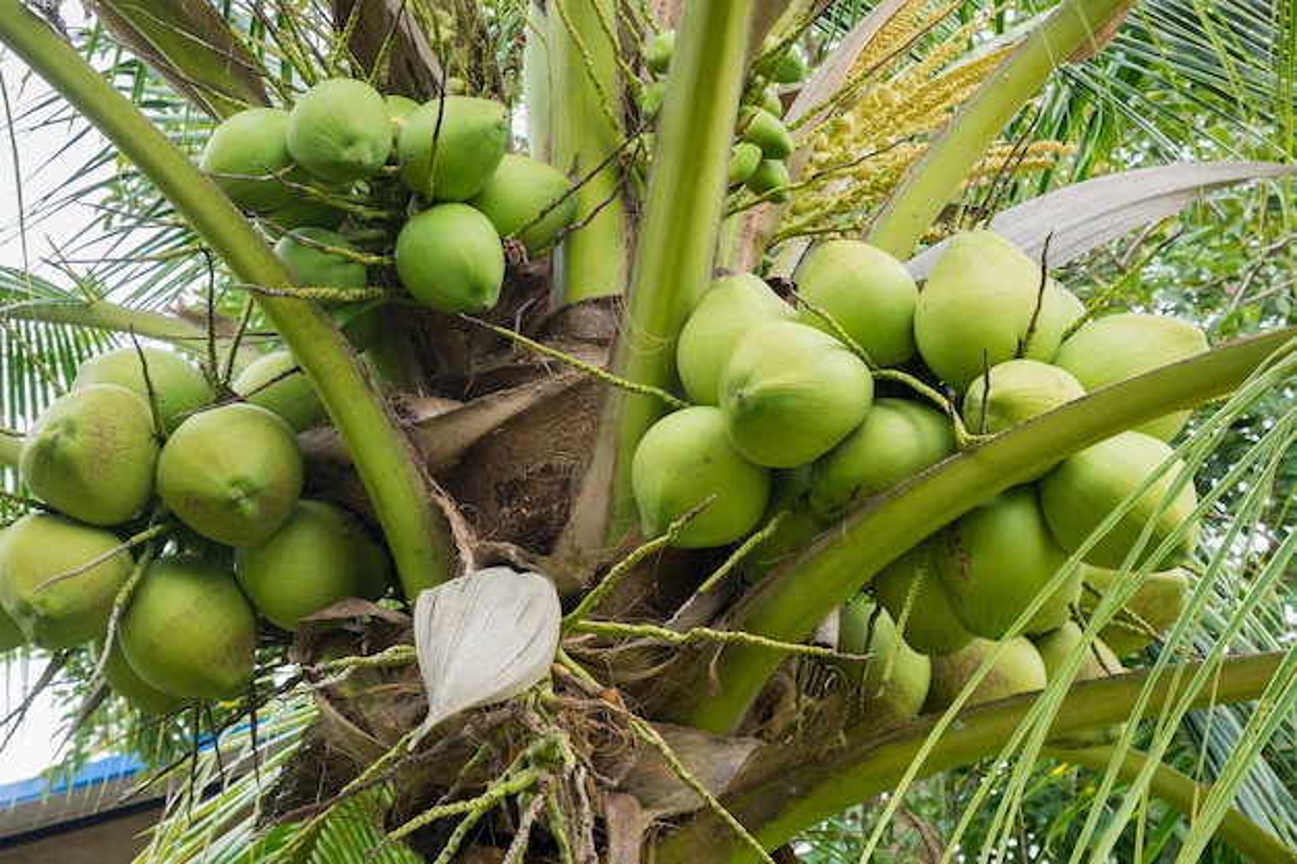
<question>the green coconut at pixel (1132, 355) how wide</question>
<answer>0.18 metres</answer>
<question>What does the small green coconut at pixel (983, 309) measure across?</question>
<answer>0.19 metres</answer>
<question>Would you say the bunch of green coconut at pixel (877, 434) is wider than 1 metre? Answer yes or no.</question>
<answer>no</answer>
<question>Distance from the green coconut at pixel (1132, 355) to the bunch of green coconut at pixel (877, 434)?</question>
<answer>0.34 metres</answer>
